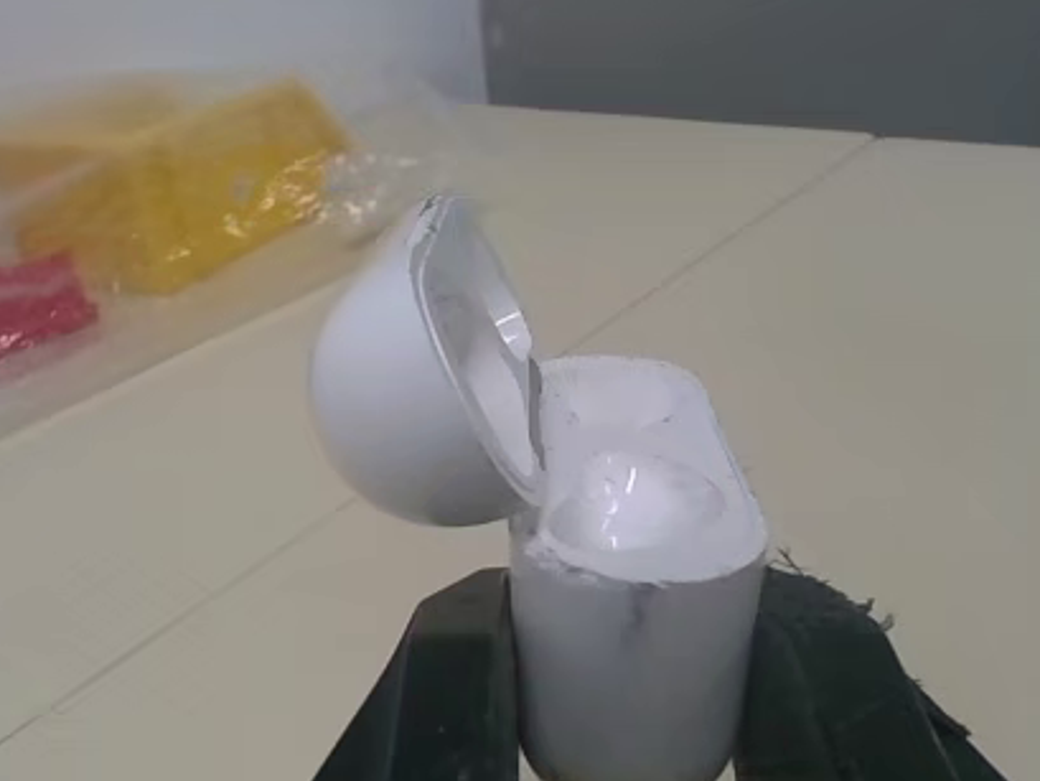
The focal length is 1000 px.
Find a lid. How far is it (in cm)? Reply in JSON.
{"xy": [423, 357], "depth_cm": 7.2}
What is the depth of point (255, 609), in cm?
28.4
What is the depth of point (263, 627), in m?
0.275
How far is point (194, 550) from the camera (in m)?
0.312
